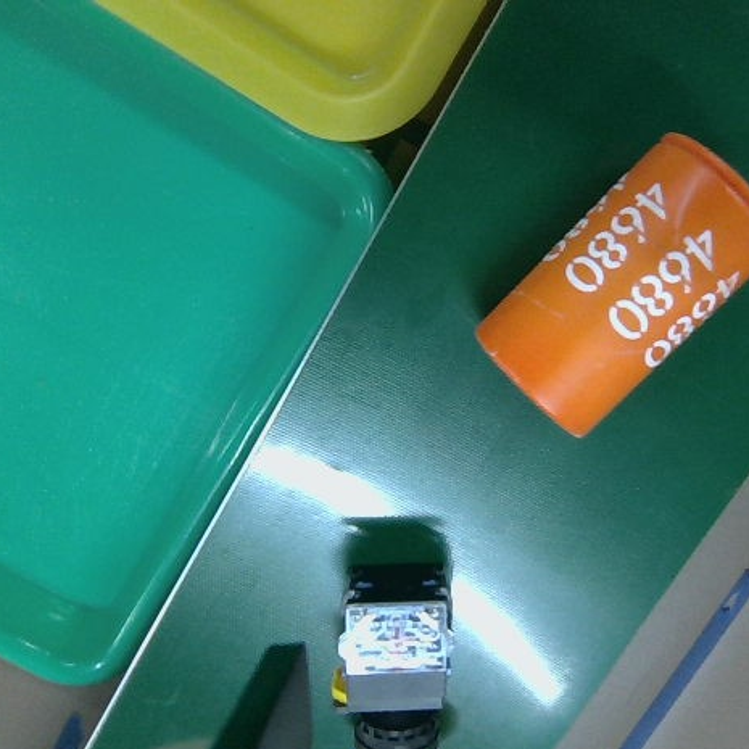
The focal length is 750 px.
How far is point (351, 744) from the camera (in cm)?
27.2
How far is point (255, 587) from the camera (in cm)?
25.6
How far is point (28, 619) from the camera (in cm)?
31.5
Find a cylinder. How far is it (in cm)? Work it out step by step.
Location: (682, 232)
Endpoints: (522, 390), (739, 174)
Span in the image = √((739 − 522)² + (390 − 174)²) = 306 px
Real span ≈ 8.1 cm
Distance from the camera = focal length × real span ÷ span in the image = 750 × 8.1 ÷ 306 = 19.9 cm
